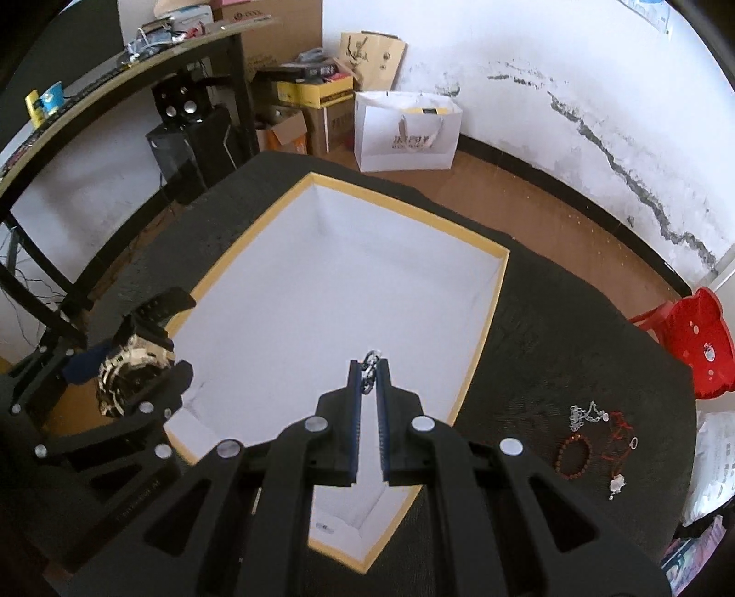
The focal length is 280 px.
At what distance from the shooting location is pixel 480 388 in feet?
0.97

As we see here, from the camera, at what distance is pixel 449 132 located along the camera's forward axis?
3.356ft

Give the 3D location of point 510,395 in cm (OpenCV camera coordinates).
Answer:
(16.8, 11.3, 29.1)

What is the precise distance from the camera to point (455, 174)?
48.60 inches

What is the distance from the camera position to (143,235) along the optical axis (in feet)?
3.22

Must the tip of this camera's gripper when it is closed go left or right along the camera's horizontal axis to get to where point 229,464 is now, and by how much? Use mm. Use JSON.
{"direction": "left", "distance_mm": 38}

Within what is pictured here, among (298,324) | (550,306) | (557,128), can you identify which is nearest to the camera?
(298,324)

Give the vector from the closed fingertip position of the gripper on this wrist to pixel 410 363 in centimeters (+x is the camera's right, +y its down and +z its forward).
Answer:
(4.5, 3.3, 17.8)

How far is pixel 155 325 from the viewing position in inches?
5.25

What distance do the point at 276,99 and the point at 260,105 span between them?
87 mm

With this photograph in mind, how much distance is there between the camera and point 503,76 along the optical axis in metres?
0.90

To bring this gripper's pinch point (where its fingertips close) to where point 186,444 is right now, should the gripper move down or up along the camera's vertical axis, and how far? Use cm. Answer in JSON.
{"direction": "down", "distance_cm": 8.3}

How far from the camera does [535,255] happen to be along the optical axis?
0.41 m

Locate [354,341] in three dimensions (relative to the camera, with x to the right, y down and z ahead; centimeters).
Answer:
(-1.7, 4.6, 31.7)

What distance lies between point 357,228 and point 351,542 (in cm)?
34.0

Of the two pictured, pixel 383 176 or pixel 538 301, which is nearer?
pixel 538 301

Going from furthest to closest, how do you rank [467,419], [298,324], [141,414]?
[298,324]
[467,419]
[141,414]

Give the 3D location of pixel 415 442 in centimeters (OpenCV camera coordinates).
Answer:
(1.3, 4.2, 7.4)

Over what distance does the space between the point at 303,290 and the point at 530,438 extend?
336 mm

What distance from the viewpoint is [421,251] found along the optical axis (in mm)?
321

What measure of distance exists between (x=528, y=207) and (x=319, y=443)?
56.54 inches

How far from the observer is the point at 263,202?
43.5 centimetres

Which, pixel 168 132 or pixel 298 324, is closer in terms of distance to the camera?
pixel 298 324

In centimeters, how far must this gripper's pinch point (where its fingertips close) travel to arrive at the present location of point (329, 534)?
16.1

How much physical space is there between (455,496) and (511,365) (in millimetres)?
305

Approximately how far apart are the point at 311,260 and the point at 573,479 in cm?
45.7
